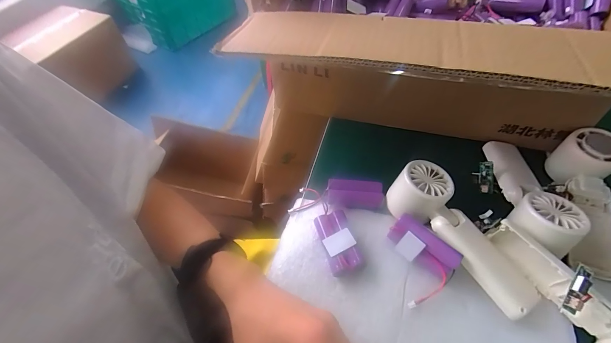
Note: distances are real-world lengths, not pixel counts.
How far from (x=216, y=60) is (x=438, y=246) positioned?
6.040 ft

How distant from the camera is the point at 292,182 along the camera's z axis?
2.379ft

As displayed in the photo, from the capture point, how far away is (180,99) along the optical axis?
6.377 ft

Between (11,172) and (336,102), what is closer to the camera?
(11,172)

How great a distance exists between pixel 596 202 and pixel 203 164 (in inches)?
41.22

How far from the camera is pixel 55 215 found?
19.4cm

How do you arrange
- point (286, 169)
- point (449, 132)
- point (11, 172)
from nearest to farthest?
1. point (11, 172)
2. point (449, 132)
3. point (286, 169)

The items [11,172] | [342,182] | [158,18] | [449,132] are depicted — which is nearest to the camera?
[11,172]

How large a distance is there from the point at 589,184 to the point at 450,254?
19.4 centimetres

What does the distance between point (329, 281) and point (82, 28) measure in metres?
2.07

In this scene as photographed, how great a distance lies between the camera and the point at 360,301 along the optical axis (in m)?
0.28

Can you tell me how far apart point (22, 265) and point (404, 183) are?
306mm

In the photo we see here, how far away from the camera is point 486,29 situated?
275mm

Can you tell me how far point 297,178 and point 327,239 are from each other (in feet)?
1.38

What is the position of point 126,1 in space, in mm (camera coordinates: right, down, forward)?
(-1075, -1027, 1724)

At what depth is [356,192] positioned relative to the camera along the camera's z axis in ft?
1.13

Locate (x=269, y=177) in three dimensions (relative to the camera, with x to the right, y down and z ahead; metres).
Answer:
(-0.092, 0.015, 0.727)

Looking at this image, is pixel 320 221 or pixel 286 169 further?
pixel 286 169

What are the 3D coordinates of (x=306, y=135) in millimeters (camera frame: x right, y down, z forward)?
(1, -80, 635)

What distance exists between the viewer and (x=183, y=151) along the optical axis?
1054 millimetres

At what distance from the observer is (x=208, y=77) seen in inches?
72.50

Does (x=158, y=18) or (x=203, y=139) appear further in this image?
(x=158, y=18)

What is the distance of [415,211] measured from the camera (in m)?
0.31
